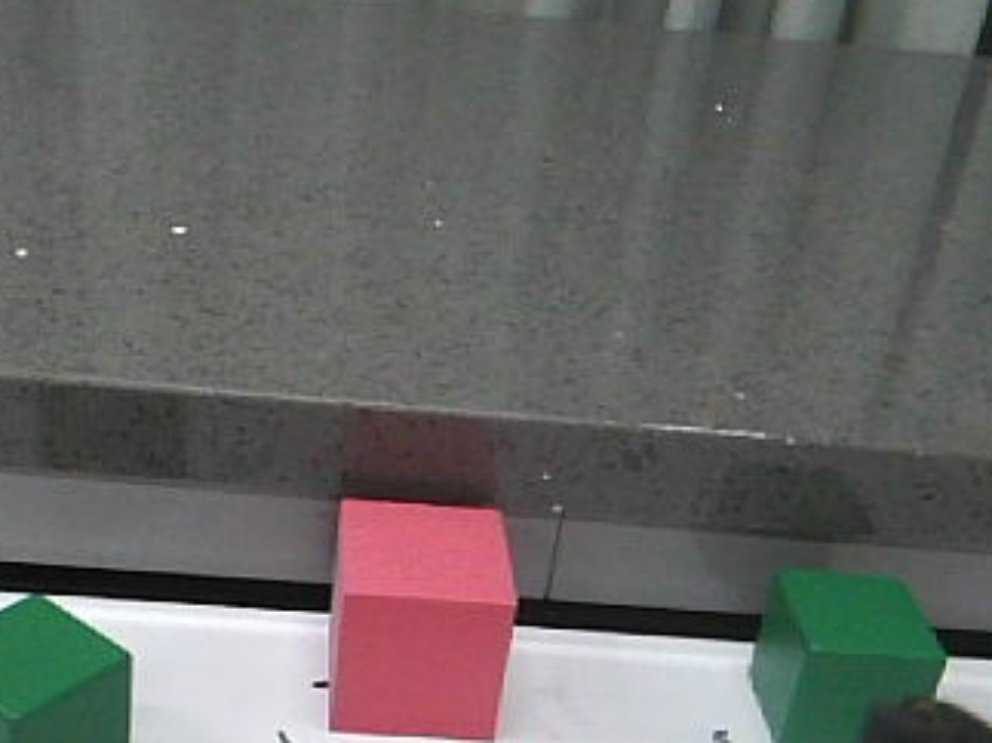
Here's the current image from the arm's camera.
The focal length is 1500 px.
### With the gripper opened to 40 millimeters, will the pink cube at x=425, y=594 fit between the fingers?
no

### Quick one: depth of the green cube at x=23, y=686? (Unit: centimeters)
Depth: 45.9 centimeters.

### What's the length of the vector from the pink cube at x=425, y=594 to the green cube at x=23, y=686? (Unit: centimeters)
Around 13.3 centimeters, point to point.

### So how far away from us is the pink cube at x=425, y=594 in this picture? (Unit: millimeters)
Its depth is about 500 millimeters.

